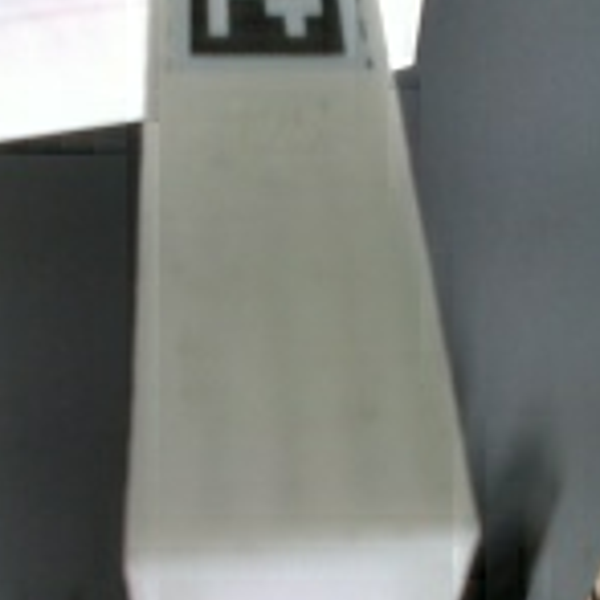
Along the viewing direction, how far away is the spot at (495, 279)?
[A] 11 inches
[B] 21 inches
A
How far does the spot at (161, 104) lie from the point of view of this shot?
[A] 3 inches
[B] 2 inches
A
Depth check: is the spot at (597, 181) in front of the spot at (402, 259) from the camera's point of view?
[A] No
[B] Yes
A
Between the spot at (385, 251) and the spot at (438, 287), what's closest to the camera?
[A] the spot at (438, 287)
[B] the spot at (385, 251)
B
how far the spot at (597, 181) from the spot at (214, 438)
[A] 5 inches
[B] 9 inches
B
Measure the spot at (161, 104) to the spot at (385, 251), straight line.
1 inch
